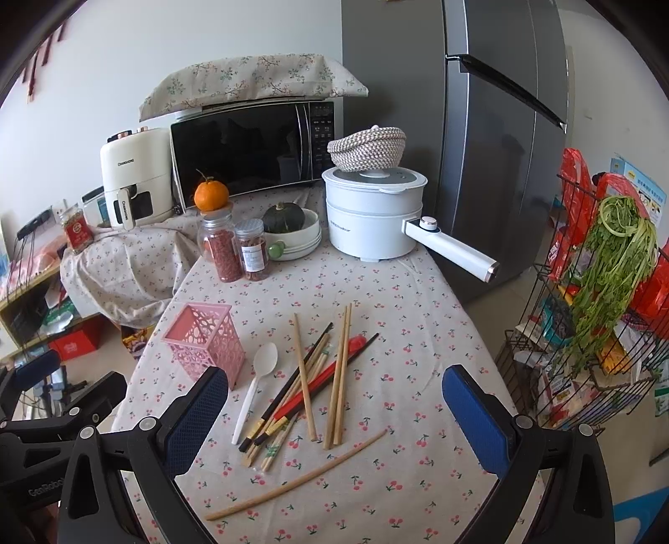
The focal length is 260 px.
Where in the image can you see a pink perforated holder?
[205,340]

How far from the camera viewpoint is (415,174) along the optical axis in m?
0.54

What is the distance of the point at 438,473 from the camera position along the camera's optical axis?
22.2cm

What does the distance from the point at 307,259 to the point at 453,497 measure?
53.3 cm

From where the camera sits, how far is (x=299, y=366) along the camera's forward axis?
35.7 centimetres

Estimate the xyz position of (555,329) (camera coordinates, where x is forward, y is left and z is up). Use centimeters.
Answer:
(32.9, -38.6, -6.1)

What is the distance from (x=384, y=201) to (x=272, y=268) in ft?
0.91

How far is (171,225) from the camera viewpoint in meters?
0.61

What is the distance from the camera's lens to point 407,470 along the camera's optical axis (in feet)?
0.76

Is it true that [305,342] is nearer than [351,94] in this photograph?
Yes

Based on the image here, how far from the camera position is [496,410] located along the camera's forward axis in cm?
7.1

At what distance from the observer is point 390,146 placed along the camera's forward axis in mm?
459

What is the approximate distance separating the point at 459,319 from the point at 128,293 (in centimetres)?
87.4

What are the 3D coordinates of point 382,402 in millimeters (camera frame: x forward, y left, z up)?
(311, -60, -141)

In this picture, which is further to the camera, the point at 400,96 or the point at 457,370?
the point at 400,96

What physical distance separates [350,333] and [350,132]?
32.54 inches

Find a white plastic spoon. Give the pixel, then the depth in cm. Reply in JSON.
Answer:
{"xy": [265, 360], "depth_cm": 35.7}

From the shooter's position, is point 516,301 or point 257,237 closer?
point 257,237

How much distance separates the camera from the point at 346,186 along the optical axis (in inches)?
18.49
